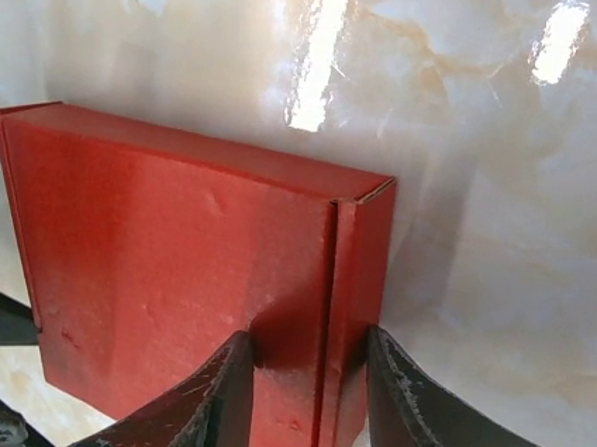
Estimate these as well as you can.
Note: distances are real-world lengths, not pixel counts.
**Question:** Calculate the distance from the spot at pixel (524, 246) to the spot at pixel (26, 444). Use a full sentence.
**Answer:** The spot at pixel (524, 246) and the spot at pixel (26, 444) are 31.0 cm apart.

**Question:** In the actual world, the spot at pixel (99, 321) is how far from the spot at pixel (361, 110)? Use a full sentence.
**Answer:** The Euclidean distance from the spot at pixel (99, 321) to the spot at pixel (361, 110) measures 11.1 cm.

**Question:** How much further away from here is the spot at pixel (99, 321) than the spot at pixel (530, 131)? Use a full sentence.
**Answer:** The distance from the camera to the spot at pixel (99, 321) exceeds that to the spot at pixel (530, 131) by 6.7 cm.

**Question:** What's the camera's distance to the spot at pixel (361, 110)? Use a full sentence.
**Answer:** The distance from the camera to the spot at pixel (361, 110) comes out to 13.7 cm.

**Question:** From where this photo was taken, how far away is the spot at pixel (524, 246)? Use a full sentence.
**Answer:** The photo places the spot at pixel (524, 246) at a depth of 12.4 cm.

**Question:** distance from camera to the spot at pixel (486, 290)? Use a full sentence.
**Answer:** The depth of the spot at pixel (486, 290) is 13.2 cm.

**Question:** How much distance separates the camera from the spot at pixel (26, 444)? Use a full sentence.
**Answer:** The photo places the spot at pixel (26, 444) at a depth of 31.7 cm.

